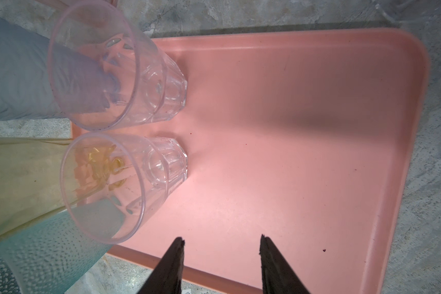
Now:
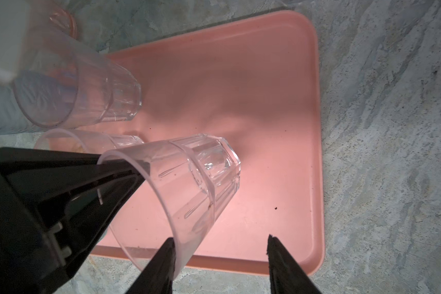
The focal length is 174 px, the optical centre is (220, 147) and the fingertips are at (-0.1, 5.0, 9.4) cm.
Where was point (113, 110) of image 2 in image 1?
[159, 112]
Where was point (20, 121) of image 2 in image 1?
[50, 107]
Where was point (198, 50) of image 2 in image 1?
[267, 54]
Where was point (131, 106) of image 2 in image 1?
[175, 106]
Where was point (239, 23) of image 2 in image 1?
[325, 33]
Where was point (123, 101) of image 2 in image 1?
[170, 102]
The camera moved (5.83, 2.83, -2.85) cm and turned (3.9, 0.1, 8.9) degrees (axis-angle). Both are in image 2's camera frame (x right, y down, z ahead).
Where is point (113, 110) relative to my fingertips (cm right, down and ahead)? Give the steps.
Same point in image 1: (159, 112)
Lens distortion: small
Without the rotation = (159, 112) rotated by (-3.9, -0.1, -8.9) degrees = (156, 134)
Shift in x = 156 − 113 = 43 px
Pixels from centre = 156 − 220 = -64 px
Depth = (focal length × move right − pixels from centre × move ahead) / shift = (174 × 5.83 − (-64) × (-2.85)) / 43 = (1014.42 − 182.4) / 43 = 832.02 / 43 = 19.3 cm
Right of the camera ≈ -12.0 cm
Down from the camera ≈ -3.9 cm
From the fingertips = (right, down, depth) − fingertips = (-12.0, -3.9, 19.3) − (-0.1, 5.0, 9.4) = (-11.9, -8.9, 9.9) cm
If I closed now, would that point be between the fingertips? no
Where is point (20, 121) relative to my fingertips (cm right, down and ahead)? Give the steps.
Same point in image 1: (50, 107)
Lens distortion: small
Without the rotation = (50, 107) rotated by (-3.9, -0.1, -8.9) degrees = (48, 146)
Shift in x = 48 − 20 = 28 px
Pixels from centre = 48 − 220 = -172 px
Depth = (focal length × move right − pixels from centre × move ahead) / shift = (174 × 5.83 − (-172) × (-2.85)) / 28 = (1014.42 − 490.2) / 28 = 524.22 / 28 = 18.7 cm
Right of the camera ≈ -21.6 cm
Down from the camera ≈ -2.6 cm
From the fingertips = (right, down, depth) − fingertips = (-21.6, -2.6, 18.7) − (-0.1, 5.0, 9.4) = (-21.5, -7.6, 9.3) cm
If I closed now, would that point be between the fingertips? no
